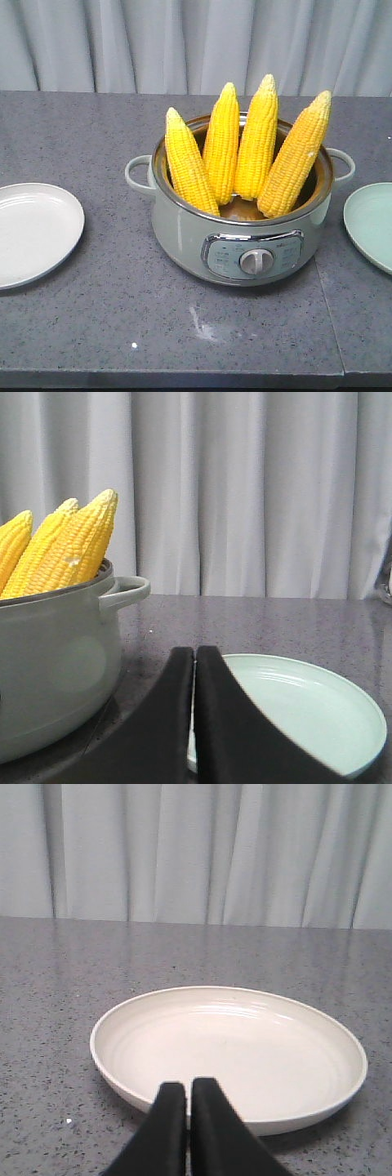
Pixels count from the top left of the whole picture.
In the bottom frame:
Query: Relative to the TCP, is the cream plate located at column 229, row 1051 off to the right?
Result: Yes
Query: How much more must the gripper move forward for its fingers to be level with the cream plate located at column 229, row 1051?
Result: 23.2 cm
